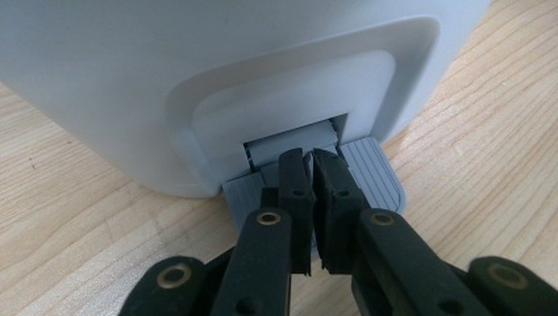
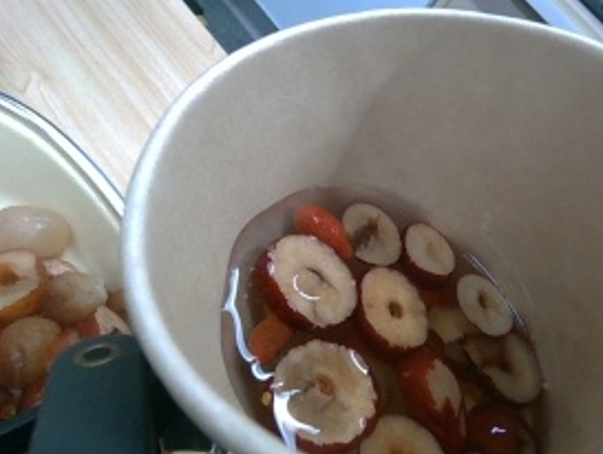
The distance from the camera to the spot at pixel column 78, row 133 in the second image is 320 mm.
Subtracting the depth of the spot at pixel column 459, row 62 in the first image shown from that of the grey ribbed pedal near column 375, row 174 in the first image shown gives -59 mm.
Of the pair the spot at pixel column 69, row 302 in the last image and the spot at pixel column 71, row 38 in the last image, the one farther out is the spot at pixel column 71, row 38 in the last image.
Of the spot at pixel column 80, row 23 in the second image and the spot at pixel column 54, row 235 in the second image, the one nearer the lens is the spot at pixel column 54, row 235 in the second image.
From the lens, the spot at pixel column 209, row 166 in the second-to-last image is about 106 mm away.
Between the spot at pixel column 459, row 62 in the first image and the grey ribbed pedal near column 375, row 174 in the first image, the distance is 109 mm.
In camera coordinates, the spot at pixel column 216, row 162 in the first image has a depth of 106 mm.
